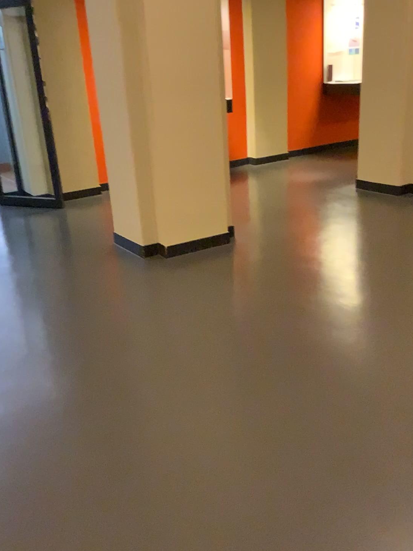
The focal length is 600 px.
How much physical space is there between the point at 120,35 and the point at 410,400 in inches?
118

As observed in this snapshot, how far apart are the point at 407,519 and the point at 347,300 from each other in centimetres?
177

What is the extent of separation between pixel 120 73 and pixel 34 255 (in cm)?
155

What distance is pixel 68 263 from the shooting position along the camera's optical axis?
4.49 m

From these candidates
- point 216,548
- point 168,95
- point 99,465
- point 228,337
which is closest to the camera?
point 216,548

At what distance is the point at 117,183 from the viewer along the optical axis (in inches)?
181

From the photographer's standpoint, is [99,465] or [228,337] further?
[228,337]

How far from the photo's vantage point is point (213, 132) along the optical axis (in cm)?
448

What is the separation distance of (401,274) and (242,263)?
107 centimetres

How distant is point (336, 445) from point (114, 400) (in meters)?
0.98

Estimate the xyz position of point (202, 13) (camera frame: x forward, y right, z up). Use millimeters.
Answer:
(4156, -27, 1786)

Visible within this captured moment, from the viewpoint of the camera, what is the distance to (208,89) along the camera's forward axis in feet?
14.3

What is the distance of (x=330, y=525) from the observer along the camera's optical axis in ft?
6.10

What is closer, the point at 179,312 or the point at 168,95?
the point at 179,312

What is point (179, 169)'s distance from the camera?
4.38 meters

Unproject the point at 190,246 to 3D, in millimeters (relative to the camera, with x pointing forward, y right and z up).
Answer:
(4662, -119, 223)

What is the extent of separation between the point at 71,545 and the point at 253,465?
68 centimetres

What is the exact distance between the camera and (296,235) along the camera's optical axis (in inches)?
189

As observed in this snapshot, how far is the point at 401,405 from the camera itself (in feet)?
8.06

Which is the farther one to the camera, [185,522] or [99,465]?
[99,465]

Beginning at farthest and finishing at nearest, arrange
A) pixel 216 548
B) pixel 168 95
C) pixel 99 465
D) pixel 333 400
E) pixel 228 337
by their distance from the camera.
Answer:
pixel 168 95 > pixel 228 337 > pixel 333 400 > pixel 99 465 > pixel 216 548

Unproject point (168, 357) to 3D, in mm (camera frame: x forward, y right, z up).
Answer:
(2994, -190, -408)

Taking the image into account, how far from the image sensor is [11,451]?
2.33 metres
